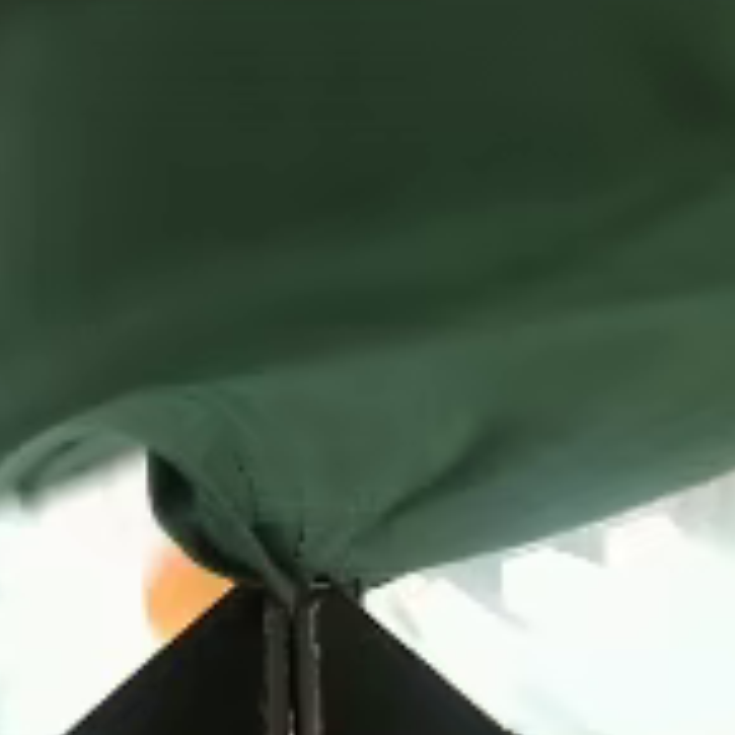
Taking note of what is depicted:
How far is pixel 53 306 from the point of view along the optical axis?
0.903 feet

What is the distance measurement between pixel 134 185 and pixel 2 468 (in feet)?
0.235

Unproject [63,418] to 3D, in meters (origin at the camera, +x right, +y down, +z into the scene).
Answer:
(-0.070, 0.012, 0.278)

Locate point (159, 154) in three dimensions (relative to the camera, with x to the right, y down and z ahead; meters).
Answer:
(-0.047, -0.048, 0.275)

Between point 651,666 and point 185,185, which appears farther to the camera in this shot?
point 651,666

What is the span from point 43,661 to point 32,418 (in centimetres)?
6.3

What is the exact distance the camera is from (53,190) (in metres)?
0.269

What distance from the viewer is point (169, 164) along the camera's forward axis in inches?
10.89

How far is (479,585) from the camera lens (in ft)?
1.163

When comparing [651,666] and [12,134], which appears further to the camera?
[651,666]

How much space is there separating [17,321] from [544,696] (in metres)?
0.205

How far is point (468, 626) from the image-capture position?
1.172 ft

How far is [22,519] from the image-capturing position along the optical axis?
0.281 m

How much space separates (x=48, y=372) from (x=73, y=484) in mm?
28

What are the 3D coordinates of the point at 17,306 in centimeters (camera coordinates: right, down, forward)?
(-7.9, -1.4, 27.3)

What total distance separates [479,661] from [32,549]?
144mm

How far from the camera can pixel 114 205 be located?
27.5 centimetres

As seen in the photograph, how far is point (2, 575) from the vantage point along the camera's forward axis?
0.282m

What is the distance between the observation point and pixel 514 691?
0.372m

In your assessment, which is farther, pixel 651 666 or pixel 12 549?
pixel 651 666
